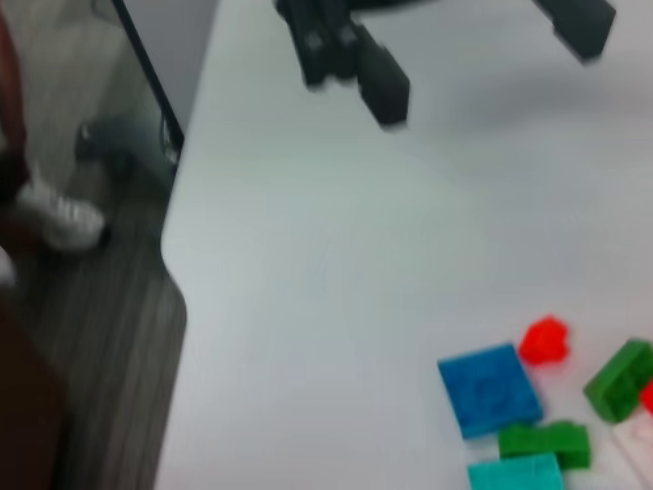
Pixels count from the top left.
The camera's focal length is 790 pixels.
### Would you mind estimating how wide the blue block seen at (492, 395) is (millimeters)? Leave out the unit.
31

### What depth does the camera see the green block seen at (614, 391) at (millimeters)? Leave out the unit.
299

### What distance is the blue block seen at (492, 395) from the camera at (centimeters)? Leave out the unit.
31.0

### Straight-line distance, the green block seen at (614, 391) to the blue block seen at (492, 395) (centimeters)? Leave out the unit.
4.4

